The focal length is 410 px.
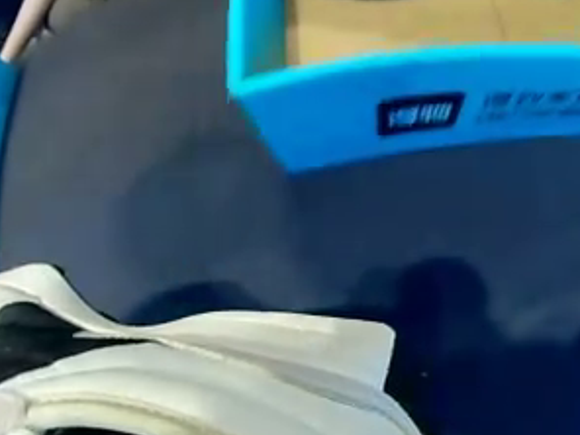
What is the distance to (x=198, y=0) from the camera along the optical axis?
43.1 cm

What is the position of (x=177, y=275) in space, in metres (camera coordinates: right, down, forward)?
(-0.102, 0.045, 0.356)

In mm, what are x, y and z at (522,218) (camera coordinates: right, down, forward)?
(186, -4, 298)

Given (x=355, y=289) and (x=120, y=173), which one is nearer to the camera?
(x=355, y=289)

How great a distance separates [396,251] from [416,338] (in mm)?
70

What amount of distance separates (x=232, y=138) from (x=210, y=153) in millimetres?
24

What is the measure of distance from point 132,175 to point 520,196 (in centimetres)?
35.8

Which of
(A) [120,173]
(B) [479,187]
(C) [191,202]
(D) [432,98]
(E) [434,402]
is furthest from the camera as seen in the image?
(A) [120,173]

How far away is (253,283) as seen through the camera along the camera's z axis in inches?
13.27

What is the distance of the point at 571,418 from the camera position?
0.248 m

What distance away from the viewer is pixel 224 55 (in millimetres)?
399

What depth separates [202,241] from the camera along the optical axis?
1.169 feet

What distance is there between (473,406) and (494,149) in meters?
0.216

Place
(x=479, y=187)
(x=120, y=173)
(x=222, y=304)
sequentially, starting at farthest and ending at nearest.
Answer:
(x=120, y=173) > (x=222, y=304) > (x=479, y=187)

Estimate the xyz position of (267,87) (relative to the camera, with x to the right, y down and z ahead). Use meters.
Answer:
(-0.016, -0.069, 0.215)

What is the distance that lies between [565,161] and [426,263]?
157 millimetres

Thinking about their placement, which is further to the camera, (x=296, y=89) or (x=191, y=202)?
(x=191, y=202)

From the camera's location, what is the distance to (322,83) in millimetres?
218

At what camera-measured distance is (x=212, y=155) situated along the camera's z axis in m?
0.373

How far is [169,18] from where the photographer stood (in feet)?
1.427

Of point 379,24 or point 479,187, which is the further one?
point 379,24

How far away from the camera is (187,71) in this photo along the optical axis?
15.96 inches

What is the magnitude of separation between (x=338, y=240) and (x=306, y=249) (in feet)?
0.087
